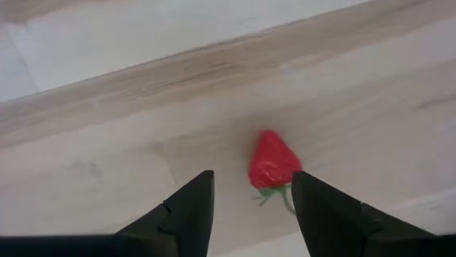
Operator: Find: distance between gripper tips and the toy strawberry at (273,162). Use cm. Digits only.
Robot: 4.6
